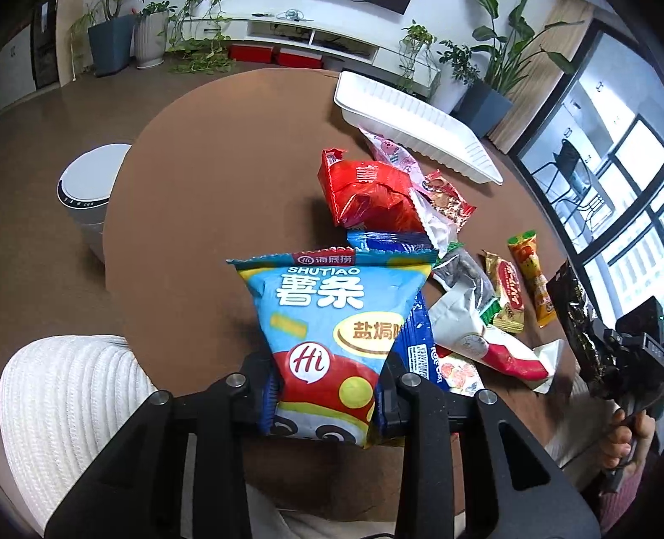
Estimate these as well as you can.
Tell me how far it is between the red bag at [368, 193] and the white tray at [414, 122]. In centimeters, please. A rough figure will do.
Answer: Approximately 37 cm.
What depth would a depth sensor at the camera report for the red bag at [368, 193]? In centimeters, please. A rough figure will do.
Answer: Approximately 18 cm.
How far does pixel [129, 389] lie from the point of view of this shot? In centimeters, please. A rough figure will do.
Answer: Approximately 10 cm.
